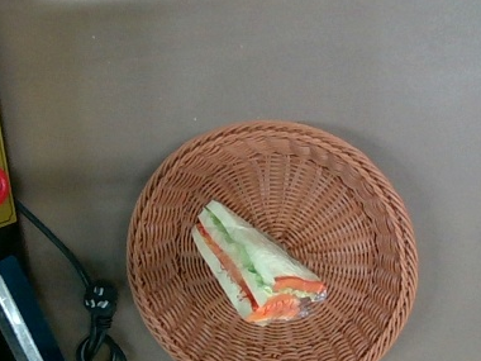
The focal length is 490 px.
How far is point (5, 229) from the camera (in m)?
0.53
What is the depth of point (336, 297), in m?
0.53
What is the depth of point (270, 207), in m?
0.52
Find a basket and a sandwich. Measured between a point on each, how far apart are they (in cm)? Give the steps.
Basket: at (360, 200), depth ≈ 50.3 cm
Sandwich: at (257, 267), depth ≈ 43.8 cm
Difference across the image ≈ 11.5 cm
Depth difference = 50.3 - 43.8 = 6.5 cm
Straight-line distance = √(difference across the image² + depth difference²) = √(11.5² + 6.5²) = 13.2 cm
